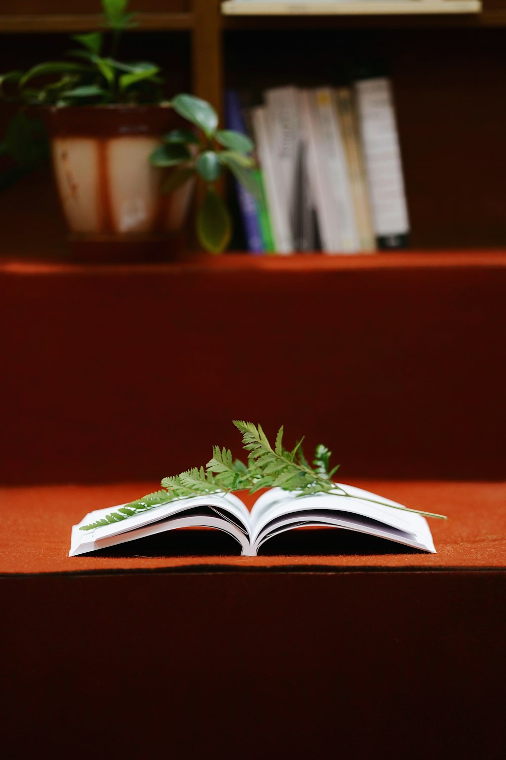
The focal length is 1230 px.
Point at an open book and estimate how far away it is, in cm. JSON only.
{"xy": [263, 520], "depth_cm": 101.0}
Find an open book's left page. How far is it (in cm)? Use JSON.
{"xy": [166, 521], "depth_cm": 99.5}
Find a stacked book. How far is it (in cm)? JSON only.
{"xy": [324, 170], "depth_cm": 139.5}
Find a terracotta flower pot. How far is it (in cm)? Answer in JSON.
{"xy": [114, 169], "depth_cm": 127.1}
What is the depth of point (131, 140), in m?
1.27
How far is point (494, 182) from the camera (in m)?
1.53
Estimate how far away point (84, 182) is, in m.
1.28
